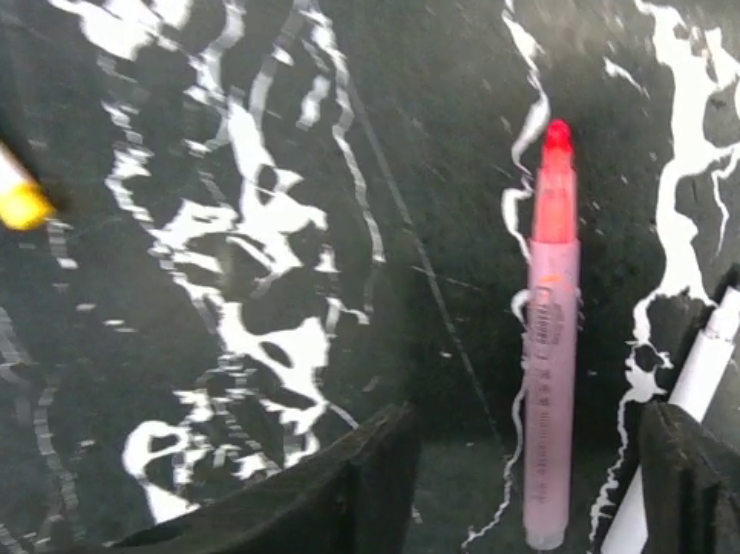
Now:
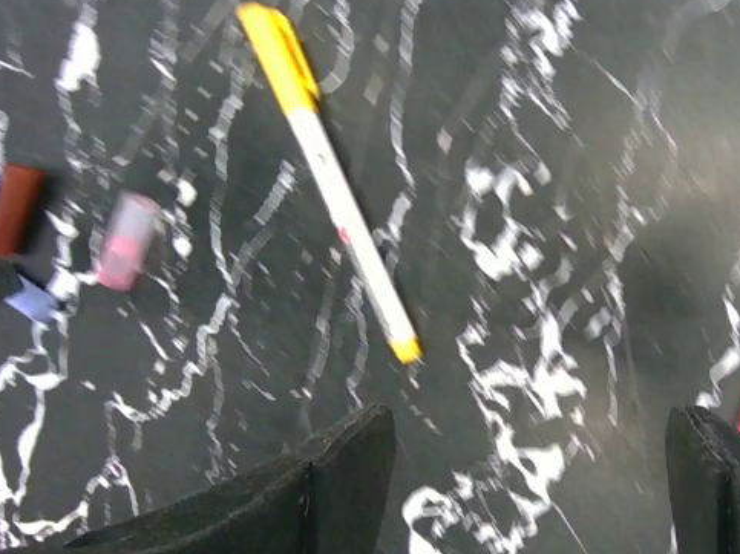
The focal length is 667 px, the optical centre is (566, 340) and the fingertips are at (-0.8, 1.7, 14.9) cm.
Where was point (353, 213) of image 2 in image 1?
out of view
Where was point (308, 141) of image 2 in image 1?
out of view
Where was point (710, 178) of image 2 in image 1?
out of view
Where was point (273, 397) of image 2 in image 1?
out of view
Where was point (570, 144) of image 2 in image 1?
out of view
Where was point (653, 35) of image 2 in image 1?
out of view
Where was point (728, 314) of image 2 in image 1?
[515, 40]
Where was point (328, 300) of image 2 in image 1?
out of view
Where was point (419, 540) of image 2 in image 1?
[161, 495]
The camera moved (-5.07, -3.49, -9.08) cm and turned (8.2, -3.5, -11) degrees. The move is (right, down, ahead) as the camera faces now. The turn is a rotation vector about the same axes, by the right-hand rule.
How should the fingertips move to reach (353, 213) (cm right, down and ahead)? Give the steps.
Same point in image 1: out of view, so can't triangulate
Depth by eye ≈ 25.0 cm
Right of the camera = (x - centre x) · depth / focal length = (353 - 566) · 25.0 / 667 = -8.0 cm
Down from the camera = (y - centre y) · depth / focal length = (213 - 340) · 25.0 / 667 = -4.8 cm
From the fingertips = (right, down, depth) - fingertips = (-8.0, -4.8, 25.0) - (-0.8, 1.7, 14.9) = (-7.2, -6.5, 10.1) cm
Between the fingers? no
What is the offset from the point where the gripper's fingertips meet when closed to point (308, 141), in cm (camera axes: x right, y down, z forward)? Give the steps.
Same point in image 1: out of view, so can't triangulate
Depth by eye ≈ 24.7 cm
Right of the camera = (x - centre x) · depth / focal length = (308 - 566) · 24.7 / 667 = -9.6 cm
Down from the camera = (y - centre y) · depth / focal length = (141 - 340) · 24.7 / 667 = -7.4 cm
From the fingertips = (right, down, depth) - fingertips = (-9.6, -7.4, 24.7) - (-0.8, 1.7, 14.9) = (-8.8, -9.1, 9.8) cm
Between the fingers? no
